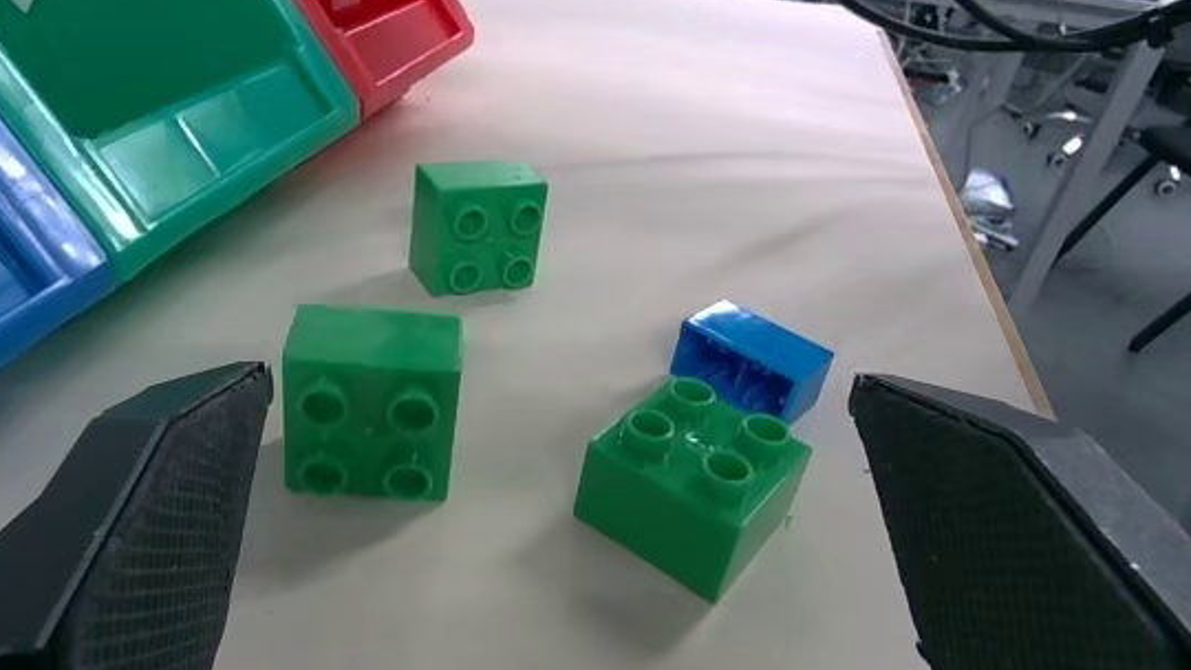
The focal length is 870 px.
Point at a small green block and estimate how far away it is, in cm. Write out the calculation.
Position in the image: (475, 230)
Edges: (413, 229), (541, 229)
Apparent size = 541 - 413 = 128 px
Real size ≈ 3.5 cm
Distance from the camera = focal length · real size / apparent size = 870 · 3.5 / 128 = 23.8 cm
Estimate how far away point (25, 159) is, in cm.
16.3
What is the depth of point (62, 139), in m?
0.17
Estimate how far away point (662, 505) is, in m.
0.16
